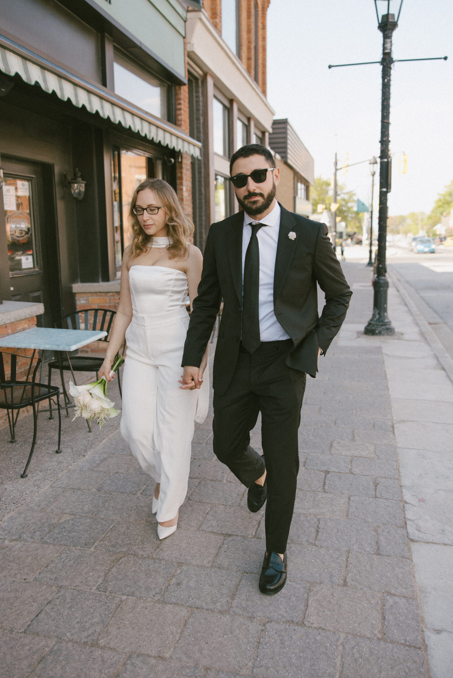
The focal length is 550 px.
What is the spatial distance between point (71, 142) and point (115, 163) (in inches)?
30.7

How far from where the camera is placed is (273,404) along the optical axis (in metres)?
2.75

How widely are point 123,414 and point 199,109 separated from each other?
10048 millimetres

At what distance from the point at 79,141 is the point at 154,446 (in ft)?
18.4

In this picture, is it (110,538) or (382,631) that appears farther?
(110,538)

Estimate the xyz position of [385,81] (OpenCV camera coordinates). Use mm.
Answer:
(2644, -4277, 9109)

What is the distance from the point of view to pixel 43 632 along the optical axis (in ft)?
8.09

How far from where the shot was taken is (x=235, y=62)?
13281mm

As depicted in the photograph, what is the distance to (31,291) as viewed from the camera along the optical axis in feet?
23.1

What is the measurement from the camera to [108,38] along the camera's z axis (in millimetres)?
7457

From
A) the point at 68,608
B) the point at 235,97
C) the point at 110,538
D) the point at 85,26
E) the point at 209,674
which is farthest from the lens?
the point at 235,97

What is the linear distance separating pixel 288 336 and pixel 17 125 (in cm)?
517

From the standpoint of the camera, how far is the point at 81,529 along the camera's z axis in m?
3.33

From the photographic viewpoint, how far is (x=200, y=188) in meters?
11.9

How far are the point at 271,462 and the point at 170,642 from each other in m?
0.93

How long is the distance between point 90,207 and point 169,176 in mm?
3177

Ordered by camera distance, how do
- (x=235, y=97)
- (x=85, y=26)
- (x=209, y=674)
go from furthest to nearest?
(x=235, y=97) > (x=85, y=26) > (x=209, y=674)

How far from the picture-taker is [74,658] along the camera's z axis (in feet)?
7.57

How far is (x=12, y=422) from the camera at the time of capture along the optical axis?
15.8 ft

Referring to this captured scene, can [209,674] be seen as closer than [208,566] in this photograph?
Yes

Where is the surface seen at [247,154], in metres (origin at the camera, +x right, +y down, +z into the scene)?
(0.10, -0.89, 2.62)

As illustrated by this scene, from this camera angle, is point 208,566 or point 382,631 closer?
point 382,631

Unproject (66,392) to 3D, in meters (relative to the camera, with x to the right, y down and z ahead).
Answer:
(-1.73, 0.58, 5.93)
